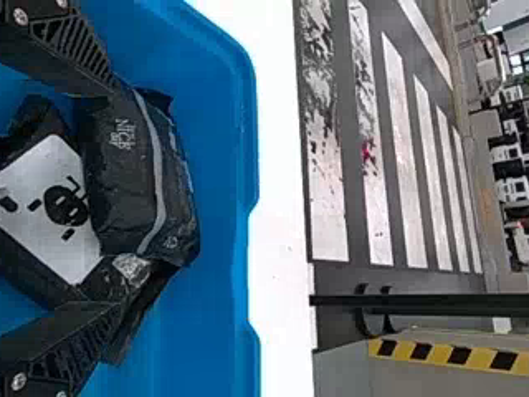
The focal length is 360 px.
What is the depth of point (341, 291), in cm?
203.4
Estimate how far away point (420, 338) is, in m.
2.15
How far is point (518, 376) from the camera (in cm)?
169.3
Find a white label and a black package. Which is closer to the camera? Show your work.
White label: at (30, 199), depth ≈ 18.1 cm
Black package: at (136, 167), depth ≈ 20.5 cm
Comparison: 18.1 < 20.5
Answer: white label
